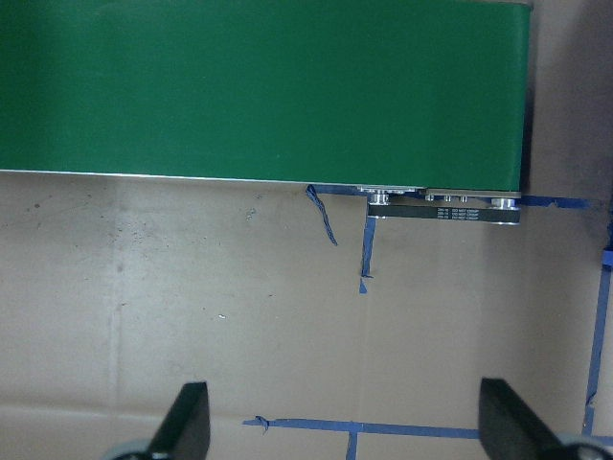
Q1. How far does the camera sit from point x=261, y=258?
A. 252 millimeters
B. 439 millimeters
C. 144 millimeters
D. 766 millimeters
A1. B. 439 millimeters

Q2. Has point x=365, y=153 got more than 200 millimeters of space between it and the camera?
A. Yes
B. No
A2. A. Yes

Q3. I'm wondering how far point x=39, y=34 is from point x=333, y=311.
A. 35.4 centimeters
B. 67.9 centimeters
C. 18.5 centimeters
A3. A. 35.4 centimeters

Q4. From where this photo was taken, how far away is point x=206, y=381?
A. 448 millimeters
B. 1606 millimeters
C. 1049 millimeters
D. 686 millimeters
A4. A. 448 millimeters

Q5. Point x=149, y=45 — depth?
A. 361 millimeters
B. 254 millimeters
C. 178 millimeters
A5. A. 361 millimeters

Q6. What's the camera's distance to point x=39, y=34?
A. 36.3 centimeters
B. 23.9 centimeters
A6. A. 36.3 centimeters

